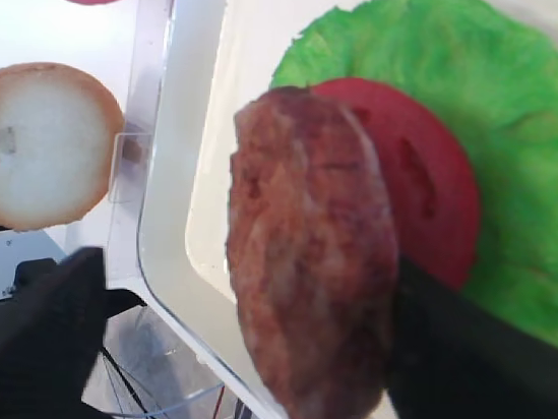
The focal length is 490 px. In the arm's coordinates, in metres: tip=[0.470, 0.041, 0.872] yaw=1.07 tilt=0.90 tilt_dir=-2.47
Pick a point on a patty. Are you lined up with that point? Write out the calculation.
Patty: at (314, 264)
Going straight down, the gripper lands at: (407, 238)
Gap right in the image: about 0.027 m (measured in the arm's xy plane; from this camera angle, the point appears left of the landing spot)
Gap up in the image: about 0.009 m (measured in the arm's xy plane; from this camera angle, the point appears below the landing spot)
Image right, in the arm's axes = (cos(yaw), sin(yaw)) = (cos(1.07), sin(1.07)) = (0.480, 0.877)
Image up, in the arm's axes = (-sin(yaw), cos(yaw)) = (-0.877, 0.480)
Move = gap right * image right + gap up * image up = 0.027 * (0.480, 0.877) + 0.009 * (-0.877, 0.480) = (0.005, 0.028) m
New position = tip + move = (0.470, 0.041) + (0.005, 0.028) = (0.475, 0.069) m
Length of the move = sqrt(0.005^2 + 0.028^2) = 0.028 m
Lined up (within 0.02 m)? 0.028 >= 0.02, so no
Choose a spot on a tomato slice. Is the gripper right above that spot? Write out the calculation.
Tomato slice: at (431, 197)
Going straight down, the gripper lands at: (407, 238)
Gap right in the image: about 0.025 m
Gap up in the image: about 0.018 m
Image right, in the arm's axes = (cos(yaw), sin(yaw)) = (cos(1.07), sin(1.07)) = (0.480, 0.877)
Image up, in the arm's axes = (-sin(yaw), cos(yaw)) = (-0.877, 0.480)
Move = gap right * image right + gap up * image up = 0.025 * (0.480, 0.877) + 0.018 * (-0.877, 0.480) = (-0.004, 0.031) m
New position = tip + move = (0.470, 0.041) + (-0.004, 0.031) = (0.466, 0.072) m
Length of the move = sqrt((-0.004)^2 + 0.031^2) = 0.031 m
Lined up (within 0.02 m)? 0.031 >= 0.02, so no
